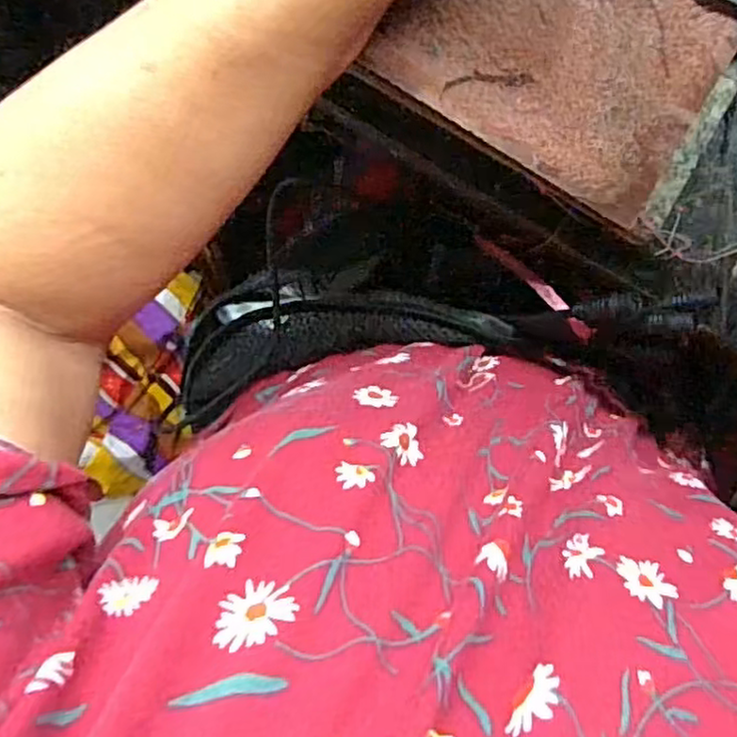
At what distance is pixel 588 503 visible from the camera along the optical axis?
0.25 m

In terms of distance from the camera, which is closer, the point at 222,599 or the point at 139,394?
the point at 222,599

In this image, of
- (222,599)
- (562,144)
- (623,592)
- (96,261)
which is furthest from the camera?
(562,144)

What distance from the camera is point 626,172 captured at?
0.877ft

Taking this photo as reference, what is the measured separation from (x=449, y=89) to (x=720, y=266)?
0.16 meters

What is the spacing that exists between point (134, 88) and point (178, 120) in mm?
15

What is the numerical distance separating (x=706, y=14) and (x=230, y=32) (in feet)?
0.64

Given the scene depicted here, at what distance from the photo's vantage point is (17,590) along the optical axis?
19.5 cm

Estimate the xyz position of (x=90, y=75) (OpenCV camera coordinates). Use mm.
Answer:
(-84, -94, 223)

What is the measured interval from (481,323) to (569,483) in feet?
0.34

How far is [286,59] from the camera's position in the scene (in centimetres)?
22.9

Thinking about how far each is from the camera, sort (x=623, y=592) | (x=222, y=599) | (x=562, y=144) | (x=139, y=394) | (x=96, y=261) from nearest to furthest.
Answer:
(x=222, y=599)
(x=623, y=592)
(x=96, y=261)
(x=562, y=144)
(x=139, y=394)

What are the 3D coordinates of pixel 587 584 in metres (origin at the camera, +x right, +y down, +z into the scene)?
(0.070, 0.066, 0.213)

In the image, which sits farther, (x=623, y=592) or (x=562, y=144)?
(x=562, y=144)

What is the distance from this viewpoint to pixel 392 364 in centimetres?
32.3

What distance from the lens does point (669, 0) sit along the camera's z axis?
25.2 centimetres

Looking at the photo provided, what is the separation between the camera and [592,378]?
360mm

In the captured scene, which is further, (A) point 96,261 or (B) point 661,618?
(A) point 96,261

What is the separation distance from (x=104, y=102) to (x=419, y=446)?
6.16 inches

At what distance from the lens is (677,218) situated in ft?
1.01

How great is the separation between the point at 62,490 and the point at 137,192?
93 mm

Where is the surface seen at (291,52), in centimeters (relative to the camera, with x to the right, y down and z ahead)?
(-2.5, -10.8, 22.6)

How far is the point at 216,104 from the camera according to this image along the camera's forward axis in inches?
9.01
